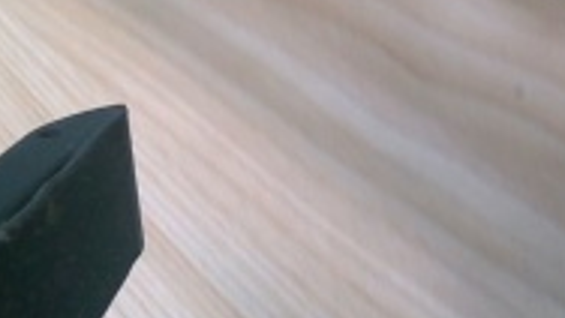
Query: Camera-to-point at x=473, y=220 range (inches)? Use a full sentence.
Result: Along the camera's viewing axis, the point at x=473, y=220 is 6.1 inches out.
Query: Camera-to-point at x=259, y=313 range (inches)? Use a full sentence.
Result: Looking through the camera, the point at x=259, y=313 is about 6.2 inches away.
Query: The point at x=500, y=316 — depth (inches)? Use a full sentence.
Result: In this image, the depth of the point at x=500, y=316 is roughly 5.8 inches.
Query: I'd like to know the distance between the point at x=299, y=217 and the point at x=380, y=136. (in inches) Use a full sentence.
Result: Taking depth into account, the point at x=299, y=217 and the point at x=380, y=136 are 1.2 inches apart.
